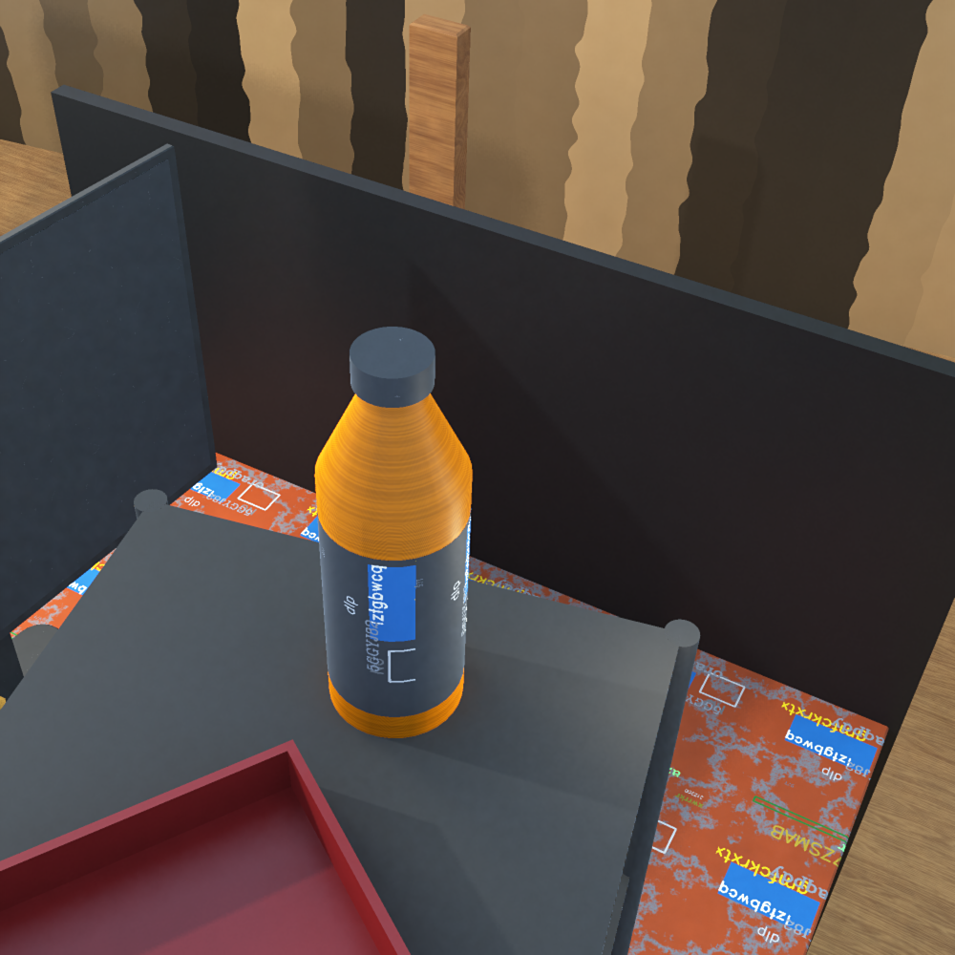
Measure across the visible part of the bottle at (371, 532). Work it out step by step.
Real size ≈ 5.8 cm
Edge pixels: (318, 532), (469, 532)
Size in the image = 469 − 318 = 151 px
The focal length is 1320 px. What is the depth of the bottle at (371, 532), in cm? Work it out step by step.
Depth = focal length × real size / size in the image = 1320 × 5.8 / 151 = 50.7 cm
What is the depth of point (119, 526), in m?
1.302
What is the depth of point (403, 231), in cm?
125.1
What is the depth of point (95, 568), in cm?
146.1
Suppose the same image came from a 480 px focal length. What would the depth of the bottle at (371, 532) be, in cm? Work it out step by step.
Depth = focal length × real size / size in the image = 480 × 5.8 / 151 = 18.4 cm
